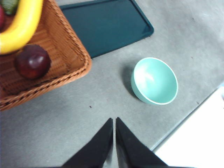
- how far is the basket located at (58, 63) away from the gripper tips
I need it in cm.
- Approximately 27.3 centimetres.
